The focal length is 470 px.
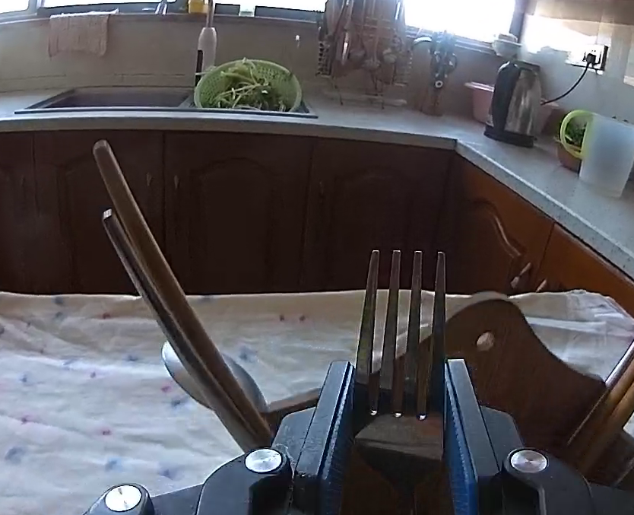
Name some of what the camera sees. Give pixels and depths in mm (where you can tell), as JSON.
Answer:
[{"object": "spoon", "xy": [242, 382]}, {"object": "sink", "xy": [112, 102]}, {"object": "green colander", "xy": [249, 87], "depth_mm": 1257}, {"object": "plastic jug", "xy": [607, 155], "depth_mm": 818}, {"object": "dish rack", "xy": [363, 49], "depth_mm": 1344}, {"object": "steel fork", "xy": [402, 437]}]

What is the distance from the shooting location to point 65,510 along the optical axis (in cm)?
22.8

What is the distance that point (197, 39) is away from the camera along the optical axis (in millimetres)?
1405

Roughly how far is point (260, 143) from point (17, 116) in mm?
645

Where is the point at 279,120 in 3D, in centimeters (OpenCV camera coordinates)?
(-9.3, -31.6, 106.0)

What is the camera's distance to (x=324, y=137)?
1.083 m

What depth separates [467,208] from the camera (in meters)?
1.057

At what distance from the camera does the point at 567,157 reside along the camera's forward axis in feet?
3.221

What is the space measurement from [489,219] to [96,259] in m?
0.966

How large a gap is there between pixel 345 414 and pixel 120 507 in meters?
0.055

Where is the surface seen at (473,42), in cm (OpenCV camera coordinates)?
(59.4, -85.7, 165.1)

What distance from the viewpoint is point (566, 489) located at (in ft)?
0.208

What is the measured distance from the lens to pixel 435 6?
63.82 inches

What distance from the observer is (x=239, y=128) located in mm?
1045

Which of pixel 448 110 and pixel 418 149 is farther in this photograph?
pixel 448 110

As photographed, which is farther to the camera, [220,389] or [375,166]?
[375,166]

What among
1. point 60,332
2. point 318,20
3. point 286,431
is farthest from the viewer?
point 318,20

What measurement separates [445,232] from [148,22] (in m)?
1.174
